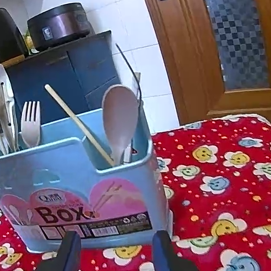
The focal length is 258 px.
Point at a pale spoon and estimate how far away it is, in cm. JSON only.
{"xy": [120, 121], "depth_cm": 19.8}
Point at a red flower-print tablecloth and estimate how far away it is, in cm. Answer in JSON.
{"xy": [261, 217], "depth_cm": 24.2}
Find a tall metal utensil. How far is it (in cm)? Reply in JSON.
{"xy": [3, 104], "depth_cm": 28.2}
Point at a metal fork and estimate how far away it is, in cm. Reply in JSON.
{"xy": [31, 125], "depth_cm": 27.8}
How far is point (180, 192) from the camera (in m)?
0.326
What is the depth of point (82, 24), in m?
1.154
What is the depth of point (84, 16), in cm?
116.0
